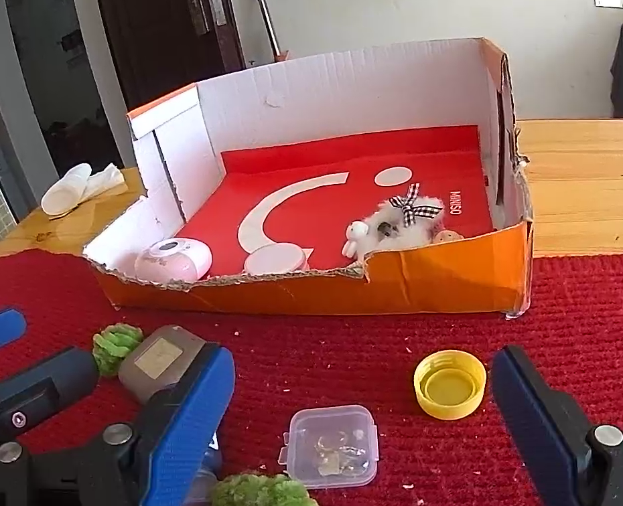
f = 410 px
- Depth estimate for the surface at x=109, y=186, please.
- It's about 54.4 centimetres away.
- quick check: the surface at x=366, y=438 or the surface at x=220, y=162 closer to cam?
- The surface at x=366, y=438, by the look of it.
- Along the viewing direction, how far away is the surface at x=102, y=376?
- The camera is 22.3 centimetres from the surface at x=102, y=376.
